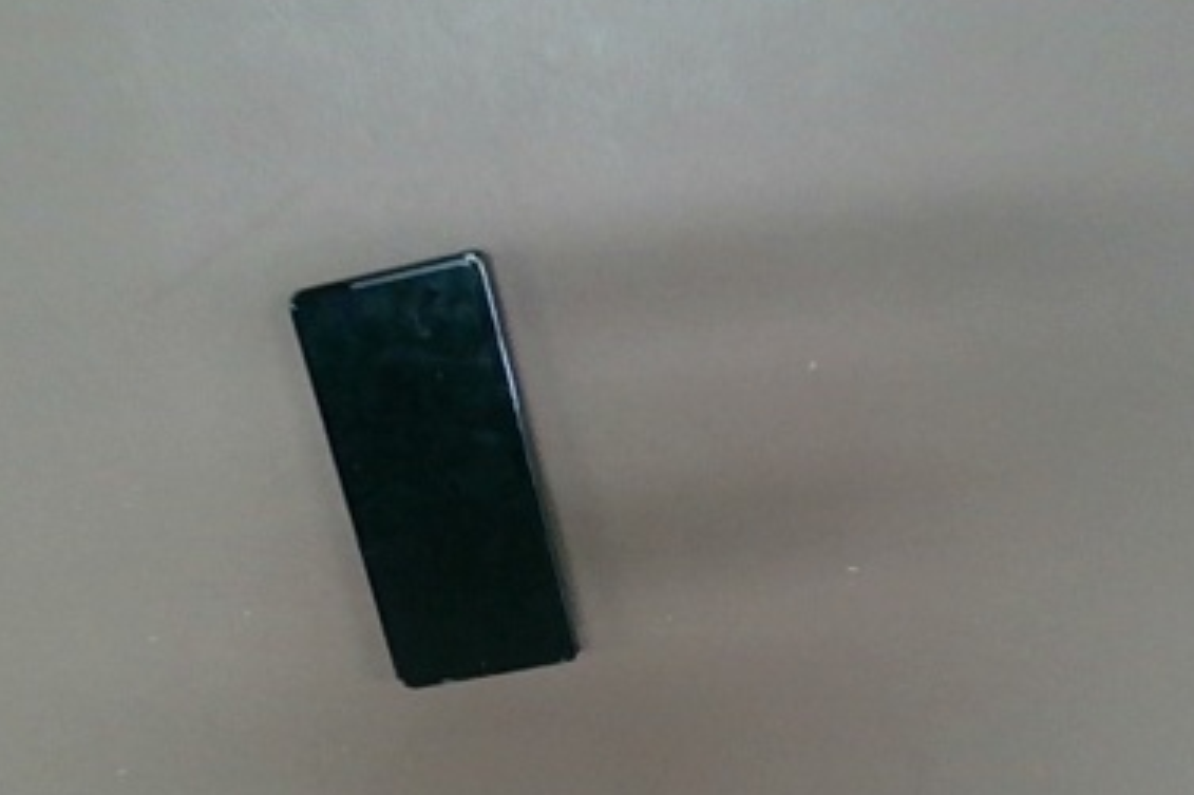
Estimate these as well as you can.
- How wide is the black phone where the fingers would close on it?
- around 7.1 cm
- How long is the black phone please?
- around 15.5 cm
